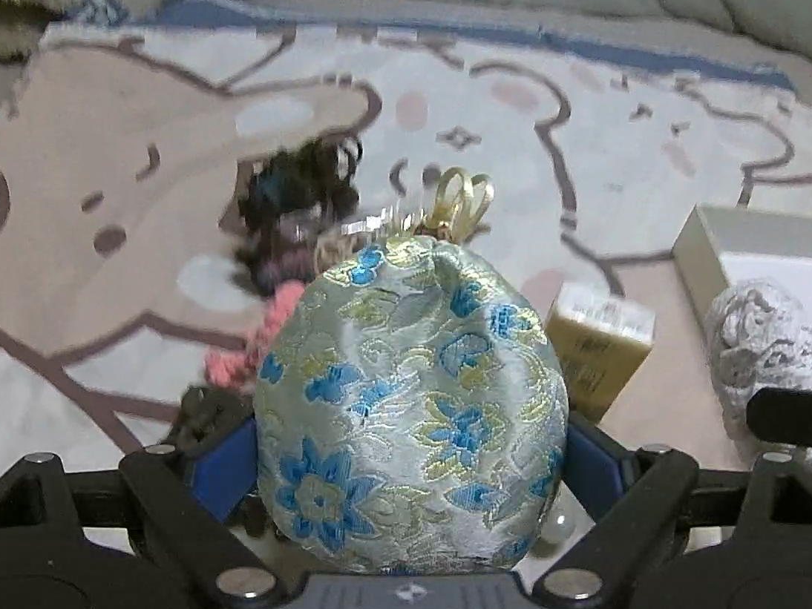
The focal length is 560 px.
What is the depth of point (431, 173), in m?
0.414
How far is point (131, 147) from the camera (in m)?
0.404
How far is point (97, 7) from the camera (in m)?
0.481
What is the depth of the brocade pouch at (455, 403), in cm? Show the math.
Real size: about 7.9 cm
Endpoints: (254, 403), (568, 403)
Size in pixels = 568 - 254 = 314 px
Distance = focal length * real size / size in pixels = 560 * 7.9 / 314 = 14.1 cm
